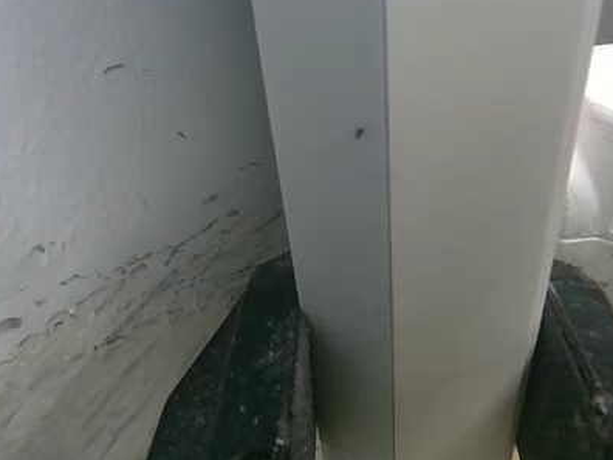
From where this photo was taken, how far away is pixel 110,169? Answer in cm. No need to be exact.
Depth: 8 cm.
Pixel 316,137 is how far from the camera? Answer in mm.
That's 60 mm.
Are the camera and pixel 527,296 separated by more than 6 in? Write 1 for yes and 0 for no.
0
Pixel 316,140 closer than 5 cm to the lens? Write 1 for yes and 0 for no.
0
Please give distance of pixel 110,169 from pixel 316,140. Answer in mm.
That's roughly 33 mm.
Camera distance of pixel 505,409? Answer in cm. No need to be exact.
I'd estimate 7 cm.
